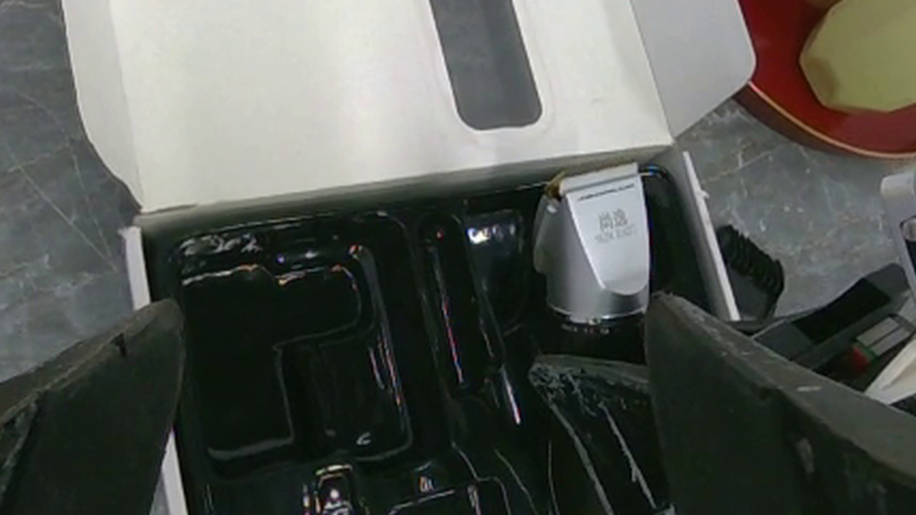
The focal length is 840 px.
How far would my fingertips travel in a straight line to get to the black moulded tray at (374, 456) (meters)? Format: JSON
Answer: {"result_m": 0.210}
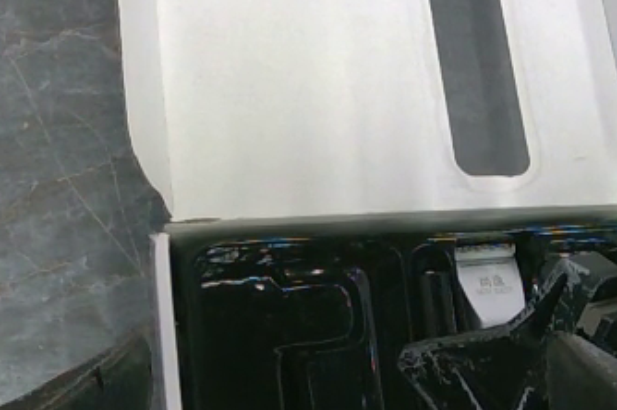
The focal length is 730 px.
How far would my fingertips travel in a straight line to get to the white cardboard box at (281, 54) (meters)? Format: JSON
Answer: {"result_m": 0.231}
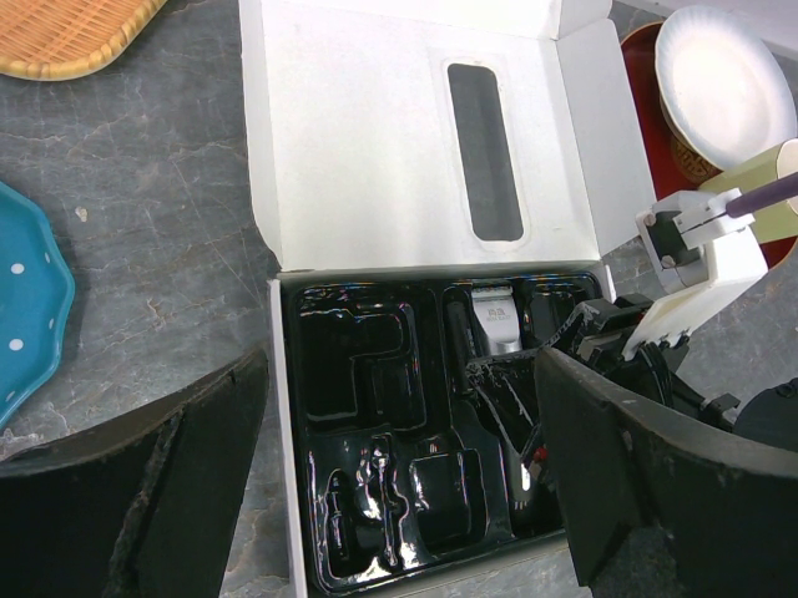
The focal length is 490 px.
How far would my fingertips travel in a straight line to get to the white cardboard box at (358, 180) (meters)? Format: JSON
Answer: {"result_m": 0.221}
